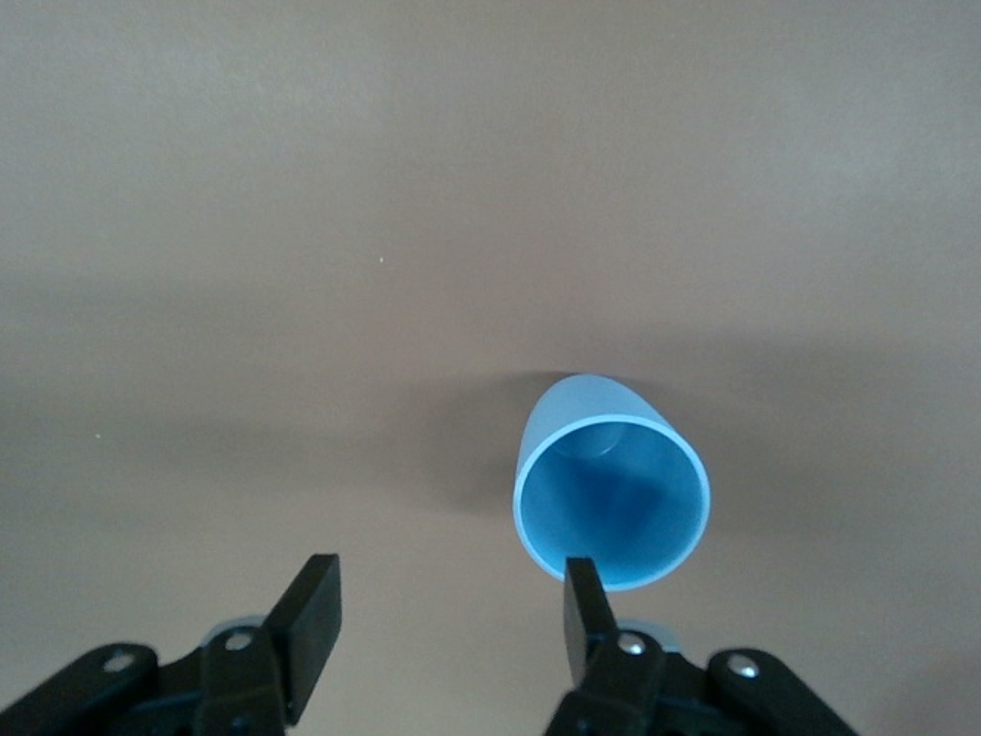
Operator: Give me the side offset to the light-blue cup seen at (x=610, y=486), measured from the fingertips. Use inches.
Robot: 2.9 in right
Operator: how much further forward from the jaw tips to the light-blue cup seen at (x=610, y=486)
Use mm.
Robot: 145 mm
